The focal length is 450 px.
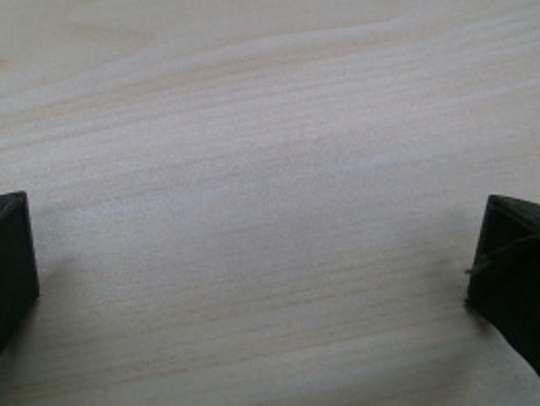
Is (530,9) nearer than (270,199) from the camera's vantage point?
No

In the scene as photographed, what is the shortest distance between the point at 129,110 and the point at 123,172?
19mm

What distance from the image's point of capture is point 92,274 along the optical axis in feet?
0.330

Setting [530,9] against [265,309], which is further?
[530,9]

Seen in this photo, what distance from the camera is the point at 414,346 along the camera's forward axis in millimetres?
104

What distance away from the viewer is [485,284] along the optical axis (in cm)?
9.1

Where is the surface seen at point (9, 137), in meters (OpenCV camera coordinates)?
(-0.069, -0.017, 0.111)

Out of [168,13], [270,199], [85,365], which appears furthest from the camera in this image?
[168,13]

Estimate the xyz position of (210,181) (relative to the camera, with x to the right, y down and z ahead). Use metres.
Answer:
(-0.015, -0.006, 0.113)

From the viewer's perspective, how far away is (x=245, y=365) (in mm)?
97

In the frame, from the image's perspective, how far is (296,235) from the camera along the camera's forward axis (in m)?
0.110

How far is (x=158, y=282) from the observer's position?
0.334 ft

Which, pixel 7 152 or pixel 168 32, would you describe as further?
pixel 168 32

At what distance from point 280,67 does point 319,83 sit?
0.041ft

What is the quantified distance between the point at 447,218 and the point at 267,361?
0.057 m

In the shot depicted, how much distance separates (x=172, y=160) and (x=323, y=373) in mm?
62

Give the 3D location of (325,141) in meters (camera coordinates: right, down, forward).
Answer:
(0.014, -0.016, 0.122)

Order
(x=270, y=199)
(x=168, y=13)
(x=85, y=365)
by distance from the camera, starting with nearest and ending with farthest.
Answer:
1. (x=85, y=365)
2. (x=270, y=199)
3. (x=168, y=13)

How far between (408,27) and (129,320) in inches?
4.62

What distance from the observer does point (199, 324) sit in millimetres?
99

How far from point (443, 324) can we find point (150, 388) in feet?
0.216

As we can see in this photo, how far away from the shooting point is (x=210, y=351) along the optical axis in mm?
97

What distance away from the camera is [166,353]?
9.6cm
